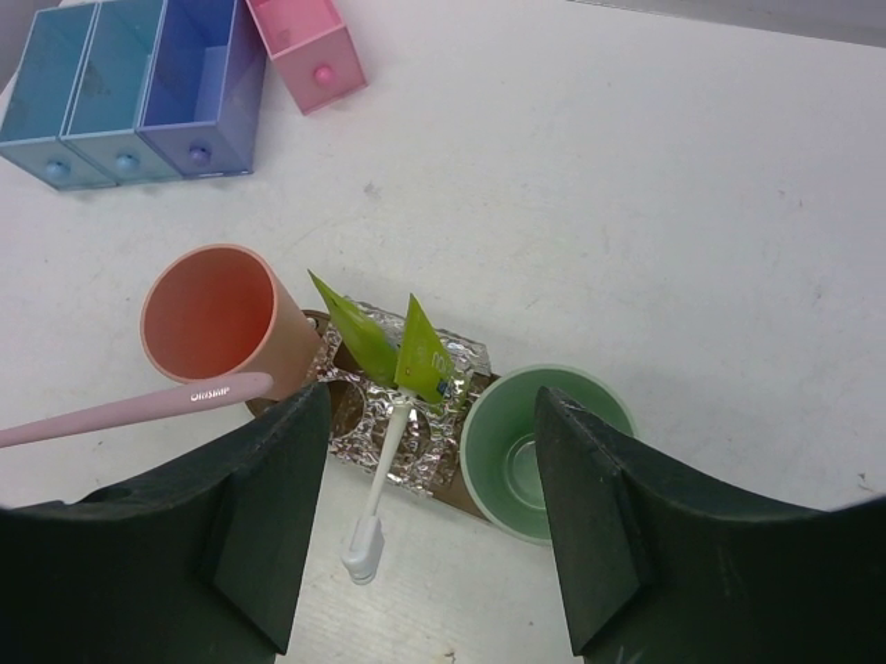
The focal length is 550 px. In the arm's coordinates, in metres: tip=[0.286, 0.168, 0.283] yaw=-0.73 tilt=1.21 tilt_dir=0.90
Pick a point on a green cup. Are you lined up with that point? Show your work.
Green cup: at (493, 435)
Spot straight below the gripper: (478, 457)
Error right in the picture ≈ 0.005 m
Error up in the picture ≈ 0.018 m
Picture right, in the arm's axes = (cos(yaw), sin(yaw)) = (cos(-0.73), sin(-0.73)) = (0.745, -0.667)
Picture up, in the arm's axes = (-sin(yaw), cos(yaw)) = (0.667, 0.745)
Move = error right × picture right + error up × picture up = 0.005 × (0.745, -0.667) + 0.018 × (0.667, 0.745) = (0.016, 0.010) m
Target = tip + move = (0.286, 0.168) + (0.016, 0.010) = (0.302, 0.178) m
Distance to move = √(0.016² + 0.010²) = 0.019 m
Lined up (within 0.02 m)? 0.019 < 0.02, so yes
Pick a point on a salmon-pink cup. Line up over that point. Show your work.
Salmon-pink cup: at (219, 317)
Spot straight below the gripper: (478, 457)
Error right in the picture ≈ -0.185 m
Error up in the picture ≈ 0.103 m
Picture right, in the arm's axes = (cos(yaw), sin(yaw)) = (cos(-0.73), sin(-0.73)) = (0.745, -0.667)
Picture up, in the arm's axes = (-sin(yaw), cos(yaw)) = (0.667, 0.745)
Move = error right × picture right + error up × picture up = -0.185 × (0.745, -0.667) + 0.103 × (0.667, 0.745) = (-0.069, 0.200) m
Target = tip + move = (0.286, 0.168) + (-0.069, 0.200) = (0.217, 0.368) m
Distance to move = √((-0.069)² + 0.200²) = 0.212 m
Lined up before the move (within 0.02 m)? 0.212 ≥ 0.02, so no
